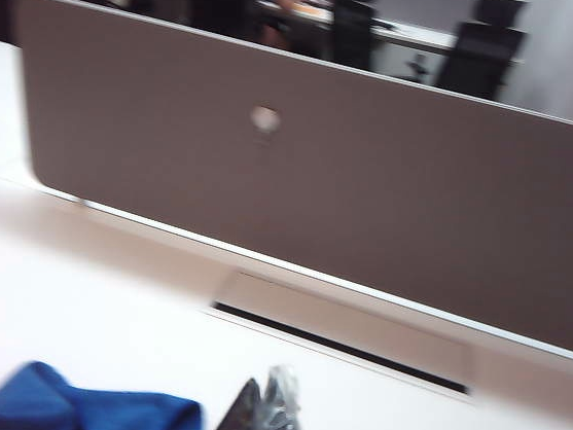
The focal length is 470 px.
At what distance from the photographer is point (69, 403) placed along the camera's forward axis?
0.457 m

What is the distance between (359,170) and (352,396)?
0.969 feet

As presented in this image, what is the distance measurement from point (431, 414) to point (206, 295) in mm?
347

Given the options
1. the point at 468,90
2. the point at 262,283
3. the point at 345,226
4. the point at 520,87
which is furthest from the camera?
the point at 520,87

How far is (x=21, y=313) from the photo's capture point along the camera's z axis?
0.623 m

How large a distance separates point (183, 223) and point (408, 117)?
0.412m

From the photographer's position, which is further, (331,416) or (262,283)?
(262,283)

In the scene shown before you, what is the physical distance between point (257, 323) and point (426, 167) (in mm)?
319

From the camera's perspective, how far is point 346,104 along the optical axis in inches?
24.00

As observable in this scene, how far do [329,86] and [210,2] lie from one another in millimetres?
2773

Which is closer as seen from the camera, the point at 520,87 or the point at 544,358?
the point at 544,358

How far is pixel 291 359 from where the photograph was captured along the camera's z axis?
0.621 m

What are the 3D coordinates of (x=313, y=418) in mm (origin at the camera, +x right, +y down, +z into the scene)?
(32, 237, 552)

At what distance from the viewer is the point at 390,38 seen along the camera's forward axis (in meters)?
3.055

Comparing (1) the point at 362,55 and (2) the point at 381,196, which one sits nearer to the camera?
(2) the point at 381,196

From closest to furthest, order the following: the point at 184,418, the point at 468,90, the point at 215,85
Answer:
the point at 184,418
the point at 215,85
the point at 468,90

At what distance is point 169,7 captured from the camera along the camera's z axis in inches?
117.22

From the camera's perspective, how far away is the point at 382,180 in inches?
25.38

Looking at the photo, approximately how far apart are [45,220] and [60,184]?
72 millimetres

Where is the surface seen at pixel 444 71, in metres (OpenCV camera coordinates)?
(0.958, -0.868, 2.779)

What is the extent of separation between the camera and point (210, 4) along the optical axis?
3.048 metres

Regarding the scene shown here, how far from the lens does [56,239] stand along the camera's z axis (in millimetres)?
765

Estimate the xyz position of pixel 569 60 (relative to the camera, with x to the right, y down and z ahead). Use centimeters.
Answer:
(162.7, -89.1, 261.4)
